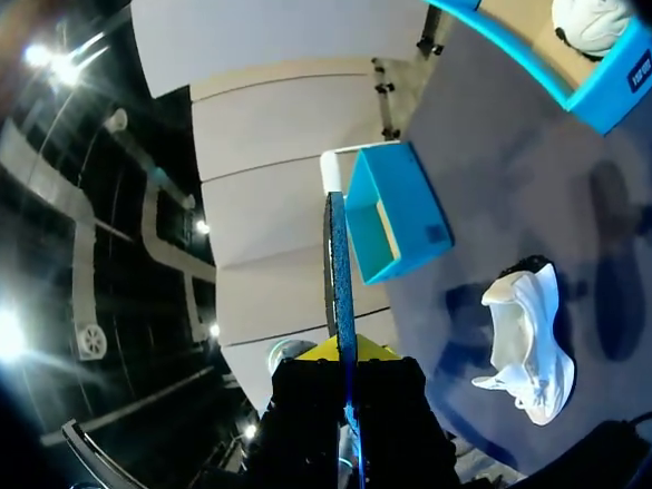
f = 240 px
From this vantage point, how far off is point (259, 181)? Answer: Point (259, 181) appears at a camera distance of 1.99m.
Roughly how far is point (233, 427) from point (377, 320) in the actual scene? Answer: Point (377, 320) lies at a distance from point (233, 427) of about 6.11m.
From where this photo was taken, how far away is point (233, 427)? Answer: Looking through the camera, point (233, 427) is about 4.64m away.
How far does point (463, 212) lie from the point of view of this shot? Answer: Point (463, 212) lies at roughly 0.42m from the camera.
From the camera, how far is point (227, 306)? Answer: The photo places point (227, 306) at a depth of 1.77m.
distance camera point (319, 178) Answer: In camera coordinates, point (319, 178) has a depth of 2.06m.
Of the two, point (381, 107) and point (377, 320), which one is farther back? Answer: In terms of distance to the camera, between point (381, 107) and point (377, 320) the larger belongs to point (381, 107).
